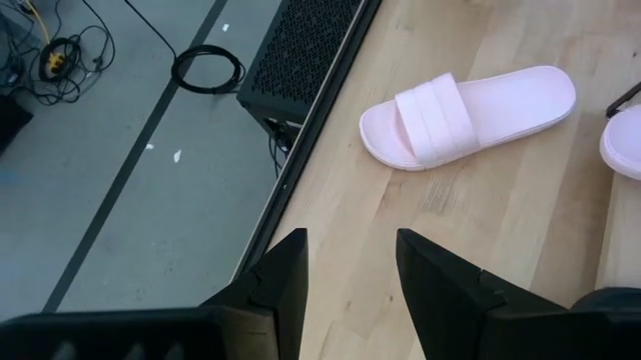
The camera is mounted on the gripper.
real length of the pink slide at (446,119)	24.7cm.
